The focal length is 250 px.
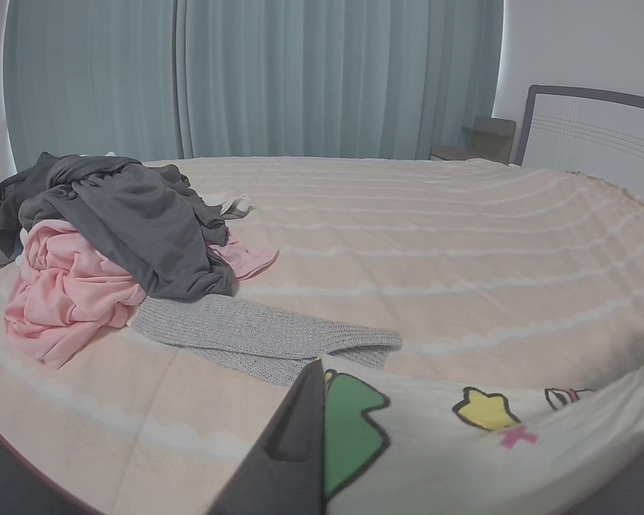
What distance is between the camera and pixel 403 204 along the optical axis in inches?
19.37

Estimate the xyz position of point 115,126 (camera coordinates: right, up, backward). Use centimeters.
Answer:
(-116.2, 70.1, -99.6)

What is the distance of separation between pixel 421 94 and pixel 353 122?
1.359 feet

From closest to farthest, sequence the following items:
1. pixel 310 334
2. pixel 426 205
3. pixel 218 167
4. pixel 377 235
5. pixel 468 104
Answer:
pixel 310 334 → pixel 377 235 → pixel 426 205 → pixel 218 167 → pixel 468 104

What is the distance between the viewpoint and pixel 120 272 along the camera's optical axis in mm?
192

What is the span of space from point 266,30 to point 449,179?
1059mm

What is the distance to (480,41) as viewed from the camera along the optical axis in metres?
0.908

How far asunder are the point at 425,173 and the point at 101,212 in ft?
2.692

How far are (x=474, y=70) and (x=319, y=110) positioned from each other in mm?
965

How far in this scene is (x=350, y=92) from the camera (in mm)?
1042

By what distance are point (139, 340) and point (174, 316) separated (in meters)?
0.042

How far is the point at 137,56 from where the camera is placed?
0.814 metres

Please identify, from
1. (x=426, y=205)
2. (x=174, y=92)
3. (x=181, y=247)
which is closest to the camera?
(x=181, y=247)

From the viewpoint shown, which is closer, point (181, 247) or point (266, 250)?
point (181, 247)

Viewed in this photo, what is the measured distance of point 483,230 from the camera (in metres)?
0.392

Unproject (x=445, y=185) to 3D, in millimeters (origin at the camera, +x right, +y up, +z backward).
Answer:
(349, 200, -625)

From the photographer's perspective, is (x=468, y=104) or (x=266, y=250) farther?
(x=468, y=104)

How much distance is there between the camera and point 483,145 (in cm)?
115.0

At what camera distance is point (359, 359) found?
0.184 meters

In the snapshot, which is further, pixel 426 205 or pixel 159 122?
pixel 159 122

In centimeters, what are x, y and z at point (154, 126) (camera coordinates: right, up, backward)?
(-89.5, 67.5, -102.9)

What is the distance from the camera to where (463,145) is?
4.273 ft

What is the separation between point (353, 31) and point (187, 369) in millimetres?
1378
